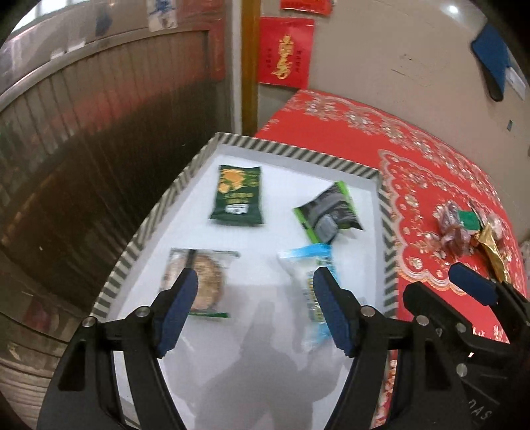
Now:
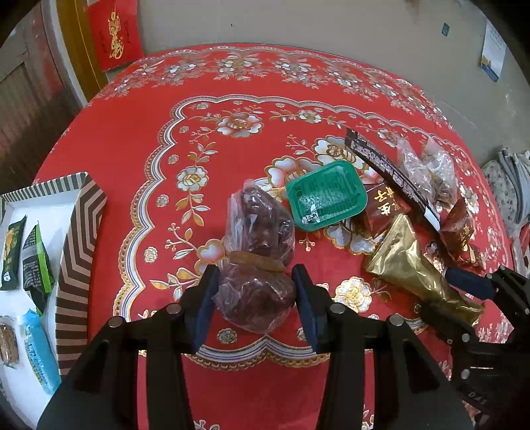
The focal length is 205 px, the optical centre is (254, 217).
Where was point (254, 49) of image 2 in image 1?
[395, 121]
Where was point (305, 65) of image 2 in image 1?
[427, 146]
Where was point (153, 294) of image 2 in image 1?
[413, 249]
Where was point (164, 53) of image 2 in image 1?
[326, 95]
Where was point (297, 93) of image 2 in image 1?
[432, 168]
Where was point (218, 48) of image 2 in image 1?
[371, 110]
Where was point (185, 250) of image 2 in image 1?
[420, 232]
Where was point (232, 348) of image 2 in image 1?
[441, 279]
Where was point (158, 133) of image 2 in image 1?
[379, 165]
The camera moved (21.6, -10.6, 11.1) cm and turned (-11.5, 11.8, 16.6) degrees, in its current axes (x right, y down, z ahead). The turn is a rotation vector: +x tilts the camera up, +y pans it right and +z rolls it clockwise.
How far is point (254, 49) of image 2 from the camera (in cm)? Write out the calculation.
Same point in image 1: (395, 121)
Lens distortion: too large to triangulate
Depth by eye: about 34.4 cm
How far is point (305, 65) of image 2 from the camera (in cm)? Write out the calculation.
Same point in image 1: (427, 146)
Lens distortion: too large to triangulate
Depth by eye: about 30.8 cm
